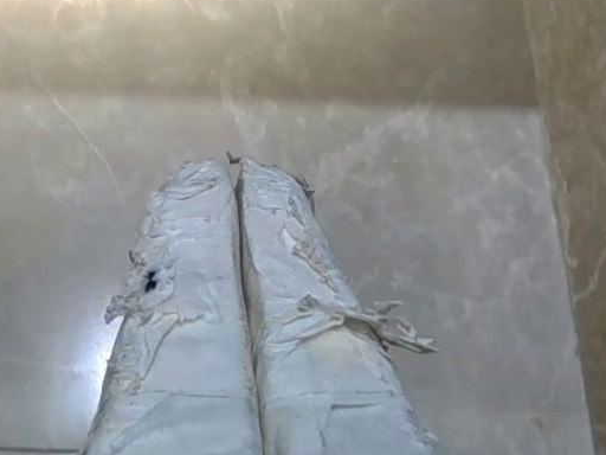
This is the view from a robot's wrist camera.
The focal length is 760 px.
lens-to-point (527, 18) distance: 814 mm.
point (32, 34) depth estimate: 701 mm.
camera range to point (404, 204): 716 mm.
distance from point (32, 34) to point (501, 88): 457 mm.
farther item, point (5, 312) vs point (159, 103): Point (159, 103).
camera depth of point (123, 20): 728 mm.
